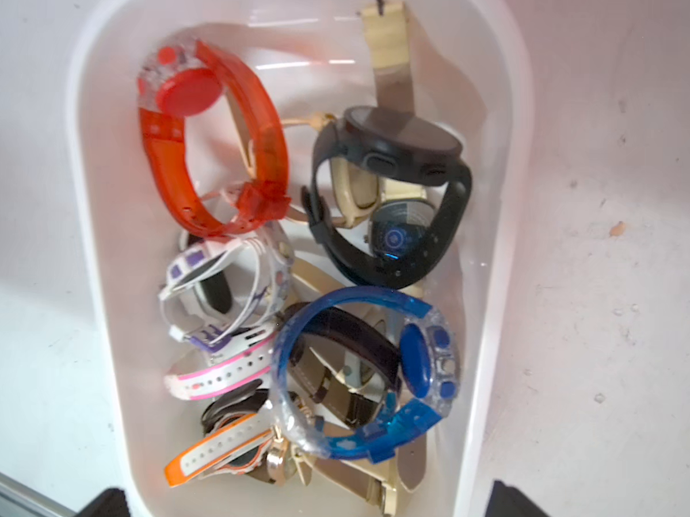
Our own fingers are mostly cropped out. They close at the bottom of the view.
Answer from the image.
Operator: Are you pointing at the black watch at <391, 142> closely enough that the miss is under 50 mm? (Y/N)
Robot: N
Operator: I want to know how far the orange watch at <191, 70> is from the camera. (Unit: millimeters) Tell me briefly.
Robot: Approximately 153 mm.
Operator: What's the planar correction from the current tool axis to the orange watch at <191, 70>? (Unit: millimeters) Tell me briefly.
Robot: Move 50 mm to the left and 92 mm up.
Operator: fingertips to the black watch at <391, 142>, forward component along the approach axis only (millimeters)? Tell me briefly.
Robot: About 73 mm, forward only.
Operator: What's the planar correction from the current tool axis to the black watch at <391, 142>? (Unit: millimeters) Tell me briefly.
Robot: You'd move 24 mm to the right and 71 mm up.
